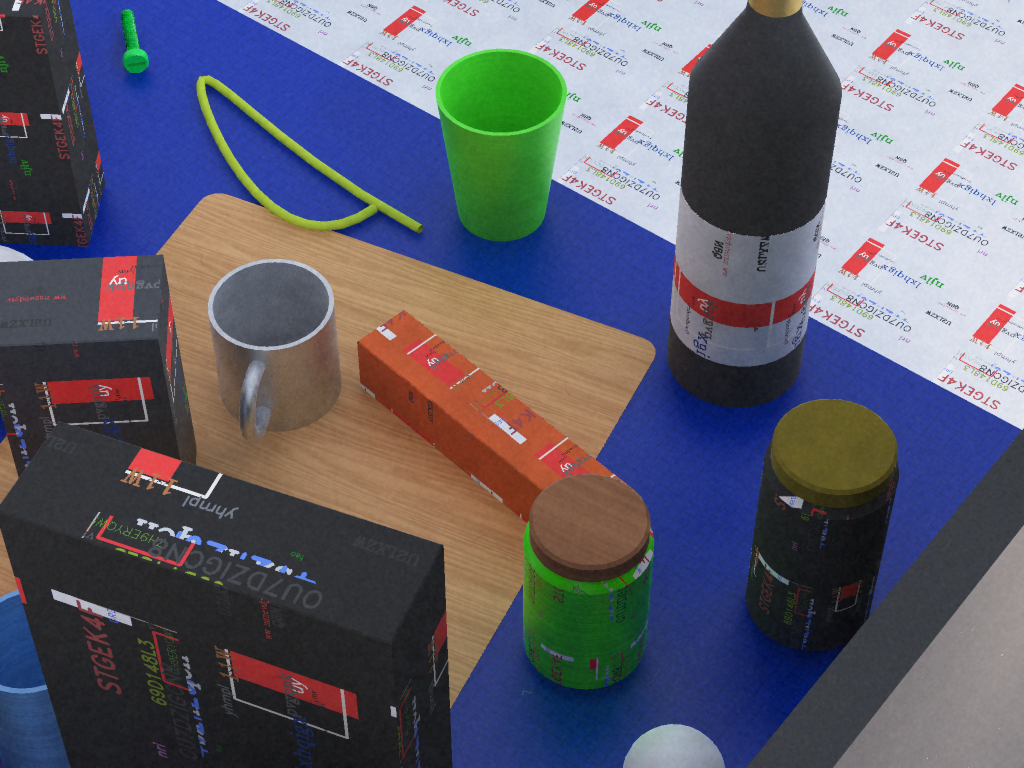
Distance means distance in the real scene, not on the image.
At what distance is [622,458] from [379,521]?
0.159 meters

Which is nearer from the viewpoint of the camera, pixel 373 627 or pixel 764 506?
pixel 373 627

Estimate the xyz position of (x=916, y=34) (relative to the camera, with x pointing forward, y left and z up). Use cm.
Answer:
(294.6, -55.5, 48.0)

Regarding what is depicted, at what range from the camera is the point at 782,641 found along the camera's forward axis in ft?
4.101

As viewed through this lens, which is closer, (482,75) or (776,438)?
(776,438)

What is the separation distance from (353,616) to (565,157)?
189.5cm

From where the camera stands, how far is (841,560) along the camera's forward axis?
46.60 inches

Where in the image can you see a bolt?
(133,53)

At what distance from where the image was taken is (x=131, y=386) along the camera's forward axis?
1.211 m

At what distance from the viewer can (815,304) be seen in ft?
8.562

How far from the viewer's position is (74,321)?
1.190 m

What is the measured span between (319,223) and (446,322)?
125mm

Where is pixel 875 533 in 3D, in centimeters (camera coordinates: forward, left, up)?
(117.9, -20.0, -8.2)

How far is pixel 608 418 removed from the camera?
1.373 m

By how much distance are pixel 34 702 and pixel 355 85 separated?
2.047 ft

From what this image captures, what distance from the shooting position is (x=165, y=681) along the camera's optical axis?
1.029 m

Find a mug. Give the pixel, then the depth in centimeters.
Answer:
(270, 319), 139.6 centimeters

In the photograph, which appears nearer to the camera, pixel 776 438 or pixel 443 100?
pixel 776 438

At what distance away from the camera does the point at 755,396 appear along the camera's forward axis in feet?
4.507
